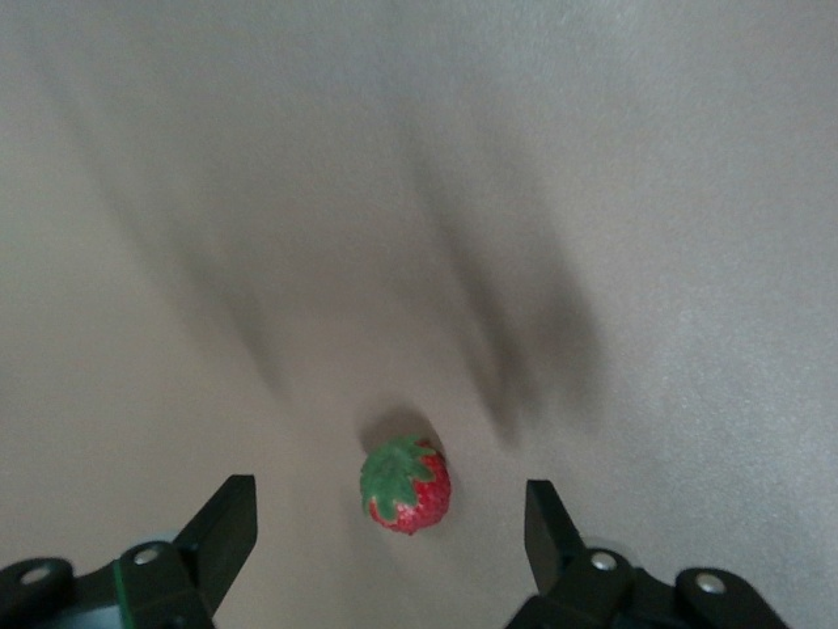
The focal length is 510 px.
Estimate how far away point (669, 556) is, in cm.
17.1
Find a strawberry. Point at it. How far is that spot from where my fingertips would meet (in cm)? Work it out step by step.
Where the fingertips would meet: at (391, 512), depth ≈ 16.4 cm
Strawberry: at (406, 484), depth ≈ 16.9 cm
Ahead = object depth − fingertip depth = 16.9 − 16.4 = 0.5 cm
Right of the fingertips ≈ 0.5 cm
Down from the fingertips ≈ -0.7 cm
Total distance = √(ahead² + right² + down²) = √(0.5² + 0.5² + (-0.7)²) = 1.0 cm
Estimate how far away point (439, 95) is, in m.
0.160
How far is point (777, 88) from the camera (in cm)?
13.6
